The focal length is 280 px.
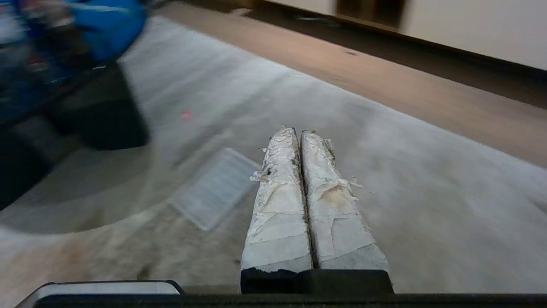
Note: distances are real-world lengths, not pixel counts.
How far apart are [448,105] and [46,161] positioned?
1543 mm

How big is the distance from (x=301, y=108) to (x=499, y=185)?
0.70m

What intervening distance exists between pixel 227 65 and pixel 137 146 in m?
0.61

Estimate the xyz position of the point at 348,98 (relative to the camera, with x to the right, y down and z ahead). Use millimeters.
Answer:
(309, -238, 1144)

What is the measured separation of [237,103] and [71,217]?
718mm

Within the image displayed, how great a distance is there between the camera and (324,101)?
1.14 m

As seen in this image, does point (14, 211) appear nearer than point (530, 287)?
No

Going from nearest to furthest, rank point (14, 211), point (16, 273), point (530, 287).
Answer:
point (530, 287) → point (16, 273) → point (14, 211)

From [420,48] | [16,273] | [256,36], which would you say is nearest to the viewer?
[16,273]

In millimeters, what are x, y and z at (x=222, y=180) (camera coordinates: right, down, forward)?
(-172, 83, 920)

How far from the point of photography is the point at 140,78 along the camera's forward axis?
1.40 m

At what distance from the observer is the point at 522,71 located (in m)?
1.15

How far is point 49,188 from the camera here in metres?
0.97

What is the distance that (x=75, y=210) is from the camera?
89.9cm

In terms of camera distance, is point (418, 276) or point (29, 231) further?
point (29, 231)

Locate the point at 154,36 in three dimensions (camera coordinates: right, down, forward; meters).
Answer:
(-0.747, -0.746, 1.722)

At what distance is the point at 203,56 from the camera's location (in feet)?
4.87

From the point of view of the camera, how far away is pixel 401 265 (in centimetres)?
69.4

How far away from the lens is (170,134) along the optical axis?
3.607 feet

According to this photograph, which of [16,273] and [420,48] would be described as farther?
[420,48]

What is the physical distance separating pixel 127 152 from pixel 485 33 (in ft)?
4.71

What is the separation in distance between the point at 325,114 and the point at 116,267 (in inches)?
33.84

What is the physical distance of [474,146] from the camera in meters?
0.92
